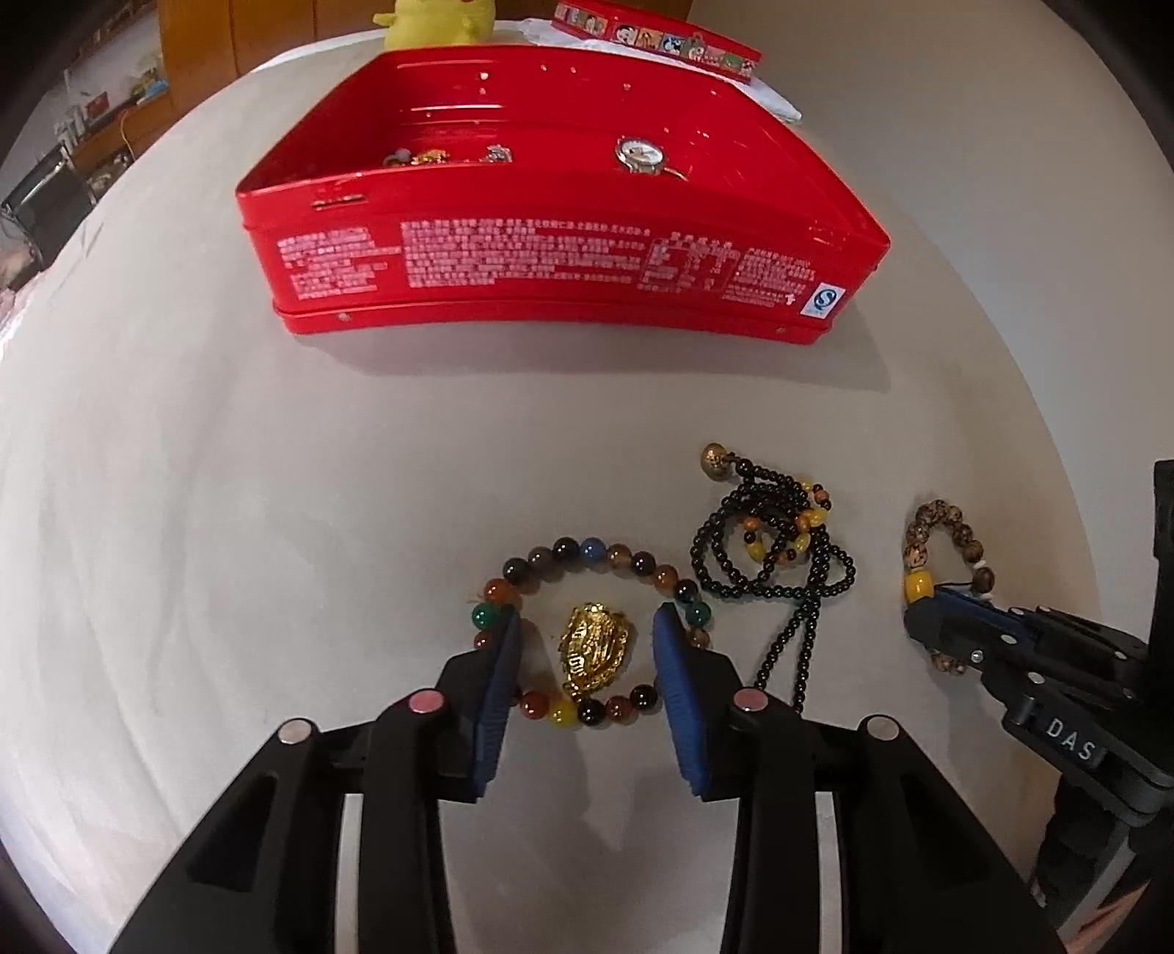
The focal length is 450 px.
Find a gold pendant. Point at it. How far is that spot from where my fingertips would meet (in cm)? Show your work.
Where the fingertips would meet: at (586, 615), depth ≈ 13.1 cm
Gold pendant: at (594, 657), depth ≈ 12.0 cm
Ahead = object depth - fingertip depth = 12.0 - 13.1 = -1.1 cm
Right of the fingertips ≈ 0.2 cm
Down from the fingertips ≈ 0.9 cm
Distance = √(ahead² + right² + down²) = √((-1.1)² + 0.2² + 0.9²) = 1.4 cm
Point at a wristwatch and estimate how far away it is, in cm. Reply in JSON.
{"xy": [642, 155], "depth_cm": 20.0}
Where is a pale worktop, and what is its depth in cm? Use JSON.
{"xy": [257, 514], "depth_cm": 11.8}
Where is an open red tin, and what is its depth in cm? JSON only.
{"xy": [573, 257], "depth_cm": 13.6}
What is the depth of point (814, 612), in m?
0.138
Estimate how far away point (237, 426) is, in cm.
12.6
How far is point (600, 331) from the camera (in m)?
0.168
